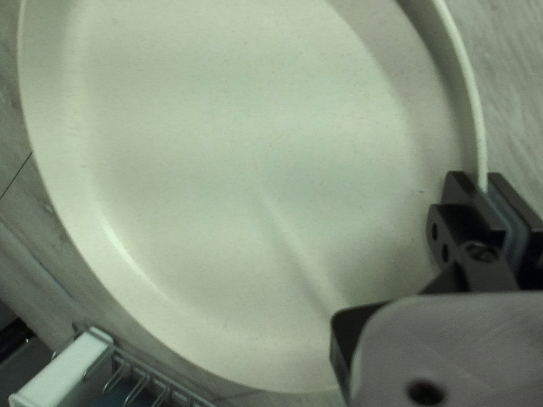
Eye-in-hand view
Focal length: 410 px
Input: depth from camera for pixel (x=68, y=280)
Output: 0.475m
Input: At what distance from the camera does pixel (x=512, y=312) appear?
Output: 0.074m
Input: Which one is more in the foreground, pixel (x=488, y=228) or pixel (x=137, y=365)?
Output: Pixel (x=488, y=228)
